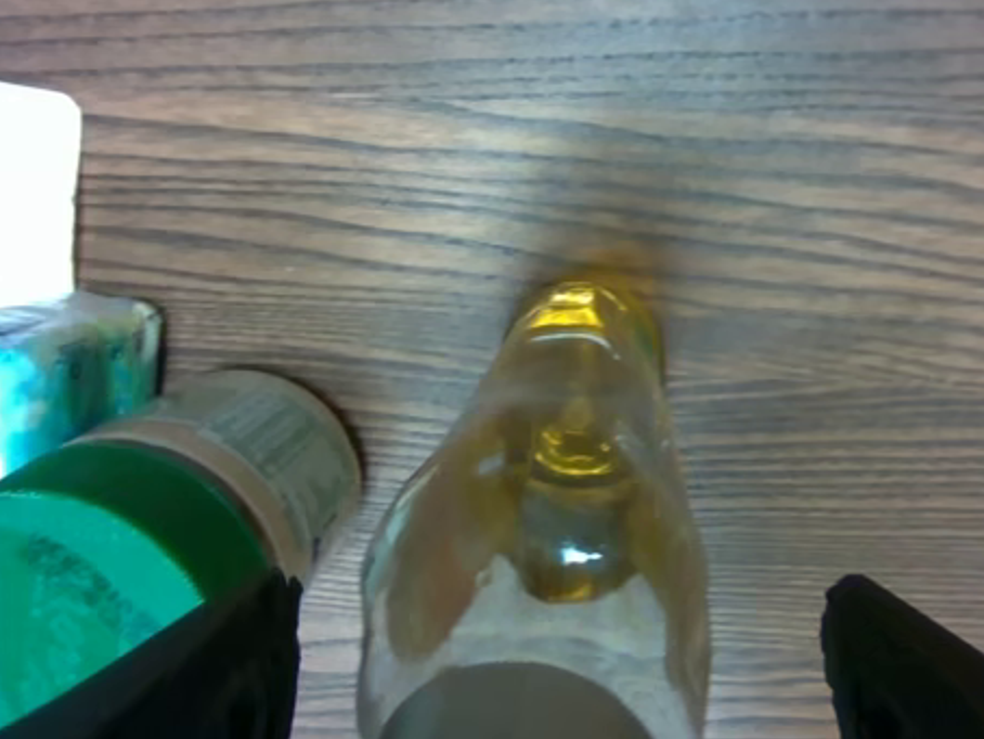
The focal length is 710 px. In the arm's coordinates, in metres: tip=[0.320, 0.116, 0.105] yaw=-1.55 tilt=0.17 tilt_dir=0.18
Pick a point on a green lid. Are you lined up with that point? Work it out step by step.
Green lid: pixel (94, 547)
Going straight down, the gripper lands at: (589, 371)
Error right in the image ~ -0.091 m
Error up in the image ~ -0.012 m
Image right, in the arm's axes = (cos(yaw), sin(yaw)) = (cos(-1.55), sin(-1.55)) = (0.021, -1.000)
Image up, in the arm's axes = (-sin(yaw), cos(yaw)) = (1.000, 0.021)
Move = error right * image right + error up * image up = -0.091 * (0.021, -1.000) + (-0.012) * (1.000, 0.021) = (-0.014, 0.091) m
Target = tip + move = (0.320, 0.116) + (-0.014, 0.091) = (0.306, 0.207) m
Distance to move = sqrt((-0.014)**2 + 0.091**2) = 0.092 m
Lined up (within 0.02 m)? 0.092 >= 0.02, so no
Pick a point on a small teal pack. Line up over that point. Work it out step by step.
Small teal pack: pixel (42, 367)
Going straight down, the gripper lands at: (589, 371)
Error right in the image ~ -0.129 m
Error up in the image ~ 0.012 m
Image right, in the arm's axes = (cos(yaw), sin(yaw)) = (cos(-1.55), sin(-1.55)) = (0.021, -1.000)
Image up, in the arm's axes = (-sin(yaw), cos(yaw)) = (1.000, 0.021)
Move = error right * image right + error up * image up = -0.129 * (0.021, -1.000) + 0.012 * (1.000, 0.021) = (0.009, 0.129) m
Target = tip + move = (0.320, 0.116) + (0.009, 0.129) = (0.329, 0.245) m
Distance to move = sqrt(0.009**2 + 0.129**2) = 0.129 m
Lined up already (within 0.02 m)? 0.129 >= 0.02, so no
